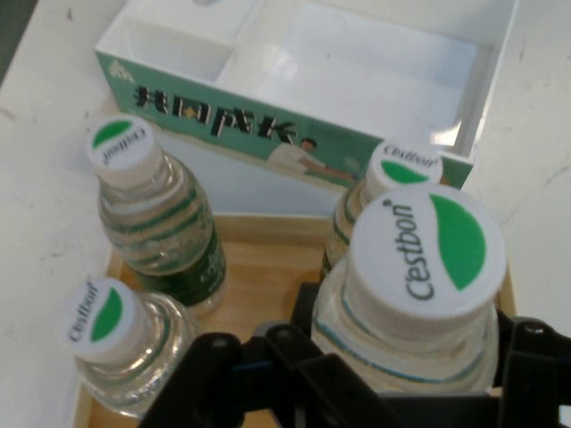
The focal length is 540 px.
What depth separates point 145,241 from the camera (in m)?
0.29

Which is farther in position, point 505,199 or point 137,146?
point 505,199

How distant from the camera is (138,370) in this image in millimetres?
235

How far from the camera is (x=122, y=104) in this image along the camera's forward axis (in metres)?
0.48

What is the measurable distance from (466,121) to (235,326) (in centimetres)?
26.7

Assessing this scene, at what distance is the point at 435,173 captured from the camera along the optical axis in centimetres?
23.7

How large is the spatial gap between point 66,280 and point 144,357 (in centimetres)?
21.9

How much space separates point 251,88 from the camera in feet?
1.59

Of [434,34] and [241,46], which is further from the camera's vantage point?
[434,34]

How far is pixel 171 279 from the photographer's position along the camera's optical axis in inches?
13.09

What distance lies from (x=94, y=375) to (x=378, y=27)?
1.402ft

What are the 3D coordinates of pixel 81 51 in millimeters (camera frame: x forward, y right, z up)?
(534, -200, 160)

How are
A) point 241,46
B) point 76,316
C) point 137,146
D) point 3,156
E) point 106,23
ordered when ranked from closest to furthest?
point 76,316, point 137,146, point 241,46, point 3,156, point 106,23

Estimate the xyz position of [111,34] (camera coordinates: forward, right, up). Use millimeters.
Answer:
(435, -140, 144)

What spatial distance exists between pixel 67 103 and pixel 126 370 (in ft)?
1.14

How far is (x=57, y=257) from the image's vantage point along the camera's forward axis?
43.3cm

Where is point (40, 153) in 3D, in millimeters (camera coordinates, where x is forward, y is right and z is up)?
(479, -216, 53)

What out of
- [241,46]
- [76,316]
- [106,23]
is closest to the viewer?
[76,316]

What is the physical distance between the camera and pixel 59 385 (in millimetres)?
387

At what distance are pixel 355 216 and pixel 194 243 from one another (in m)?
0.10

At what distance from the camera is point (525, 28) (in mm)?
531

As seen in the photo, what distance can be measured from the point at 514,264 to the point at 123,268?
0.990ft

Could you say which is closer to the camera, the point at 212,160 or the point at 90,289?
the point at 90,289
